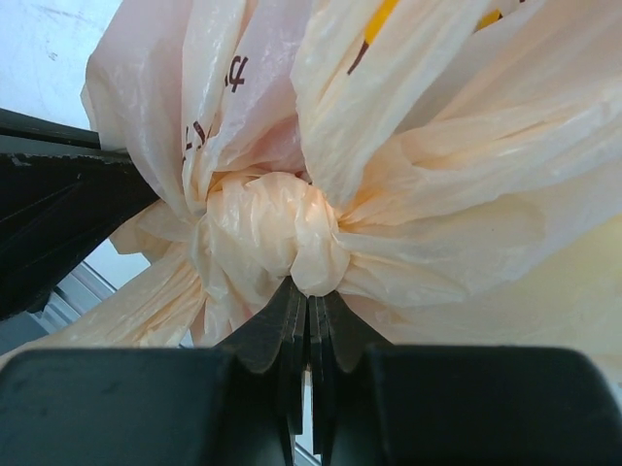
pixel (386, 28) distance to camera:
0.104 meters
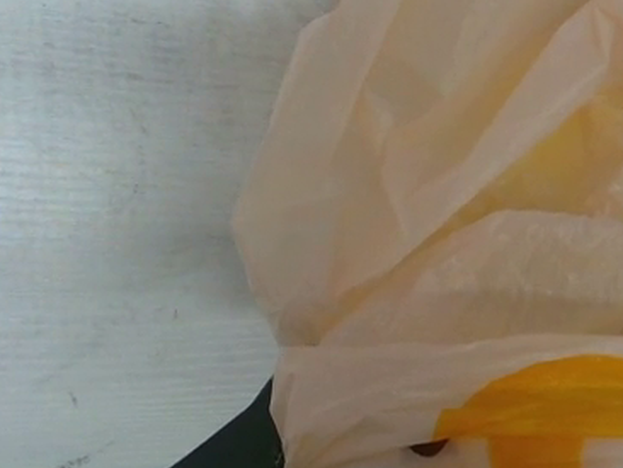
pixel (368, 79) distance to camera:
0.213 meters
